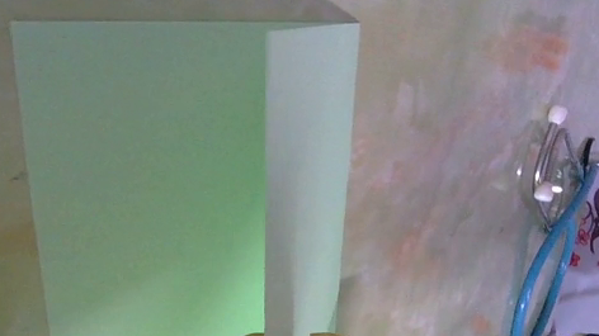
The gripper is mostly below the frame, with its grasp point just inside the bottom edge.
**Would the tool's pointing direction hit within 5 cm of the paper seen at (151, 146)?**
yes

